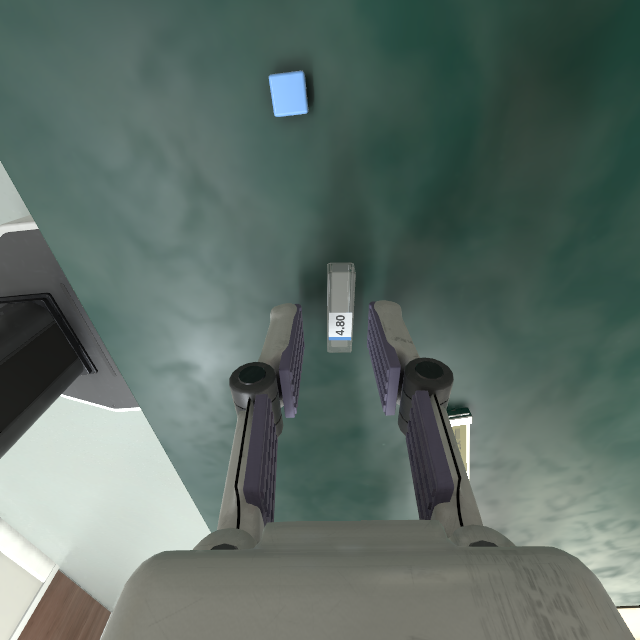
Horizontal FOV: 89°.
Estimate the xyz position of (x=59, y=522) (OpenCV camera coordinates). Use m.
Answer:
(-1.449, 1.127, 1.786)

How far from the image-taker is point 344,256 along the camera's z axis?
0.150 metres

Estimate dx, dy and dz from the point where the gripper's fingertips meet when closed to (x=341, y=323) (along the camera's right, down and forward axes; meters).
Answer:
(0.003, -0.009, 0.018)

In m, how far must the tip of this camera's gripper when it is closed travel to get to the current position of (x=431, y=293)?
0.059

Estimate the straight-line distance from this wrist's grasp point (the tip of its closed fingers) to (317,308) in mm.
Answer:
34

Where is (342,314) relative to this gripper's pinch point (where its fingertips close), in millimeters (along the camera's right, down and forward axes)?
(4, -13, 16)

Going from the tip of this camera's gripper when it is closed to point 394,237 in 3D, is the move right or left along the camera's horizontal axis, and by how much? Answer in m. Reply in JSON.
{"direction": "right", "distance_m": 0.027}

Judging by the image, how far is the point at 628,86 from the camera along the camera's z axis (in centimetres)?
11.5

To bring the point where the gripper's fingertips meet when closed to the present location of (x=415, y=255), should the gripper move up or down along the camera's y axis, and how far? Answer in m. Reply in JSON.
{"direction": "up", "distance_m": 0.040}

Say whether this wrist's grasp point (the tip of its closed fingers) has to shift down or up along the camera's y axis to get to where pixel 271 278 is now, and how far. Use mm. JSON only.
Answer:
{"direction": "up", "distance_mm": 30}

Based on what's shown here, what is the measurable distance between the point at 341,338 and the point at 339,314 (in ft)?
0.046

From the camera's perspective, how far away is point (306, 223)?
142mm

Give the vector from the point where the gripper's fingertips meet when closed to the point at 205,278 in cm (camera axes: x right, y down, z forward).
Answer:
(-6.3, -3.0, 2.0)

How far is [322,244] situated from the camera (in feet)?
0.481

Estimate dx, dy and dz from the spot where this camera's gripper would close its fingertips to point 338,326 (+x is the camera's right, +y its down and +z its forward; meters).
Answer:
(0.002, -0.007, 0.019)

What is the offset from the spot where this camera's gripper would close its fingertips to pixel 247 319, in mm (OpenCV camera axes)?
(-45, -10, 33)

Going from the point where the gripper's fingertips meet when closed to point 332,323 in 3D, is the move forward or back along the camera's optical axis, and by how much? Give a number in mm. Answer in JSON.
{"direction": "forward", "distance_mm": 18}

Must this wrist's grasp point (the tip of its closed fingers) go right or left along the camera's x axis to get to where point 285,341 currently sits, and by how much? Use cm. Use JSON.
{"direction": "left", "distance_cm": 2.0}
